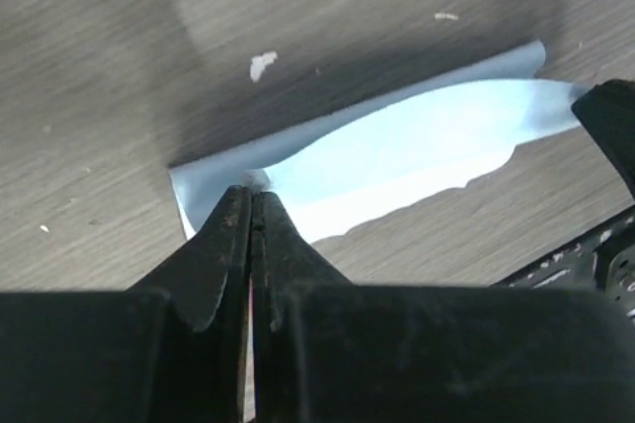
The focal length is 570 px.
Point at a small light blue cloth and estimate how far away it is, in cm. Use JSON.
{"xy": [404, 146], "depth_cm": 19.4}
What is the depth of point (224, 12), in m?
0.157
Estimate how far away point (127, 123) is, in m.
0.165
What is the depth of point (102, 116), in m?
0.161
